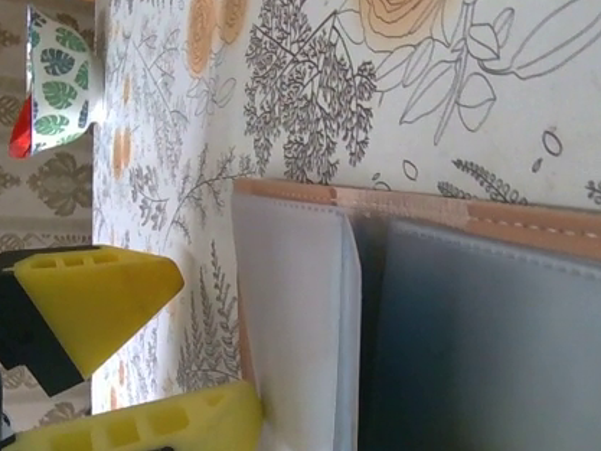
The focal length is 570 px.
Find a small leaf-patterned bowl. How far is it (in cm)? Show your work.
Pixel: (64, 69)
Edges: (64, 26), (64, 143)
Size in the image = 143 - 26 = 117 px
Physical size ≈ 9.2 cm
Distance from the camera = focal length × physical size / size in the image = 570 × 9.2 / 117 = 44.8 cm
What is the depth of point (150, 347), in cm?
32.8
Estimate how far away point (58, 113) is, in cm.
44.5
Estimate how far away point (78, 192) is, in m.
0.614
